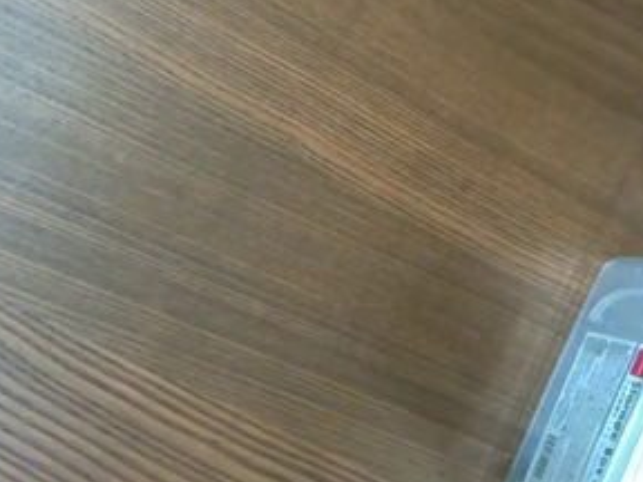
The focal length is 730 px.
(1) How far is the spot at pixel (x=41, y=186) from where the picture was taken? Roughly is fine. Tell me briefly.
Solution: From the viewpoint of this photo, the spot at pixel (x=41, y=186) is 33 centimetres away.
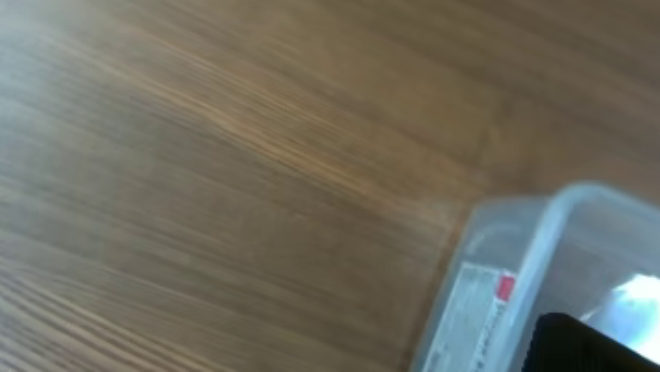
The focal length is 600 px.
(2) How far is the spot at pixel (x=270, y=280) from where the picture was taken? Roughly is fine. Tell me briefly.
Solution: From the viewpoint of this photo, the spot at pixel (x=270, y=280) is 36 centimetres away.
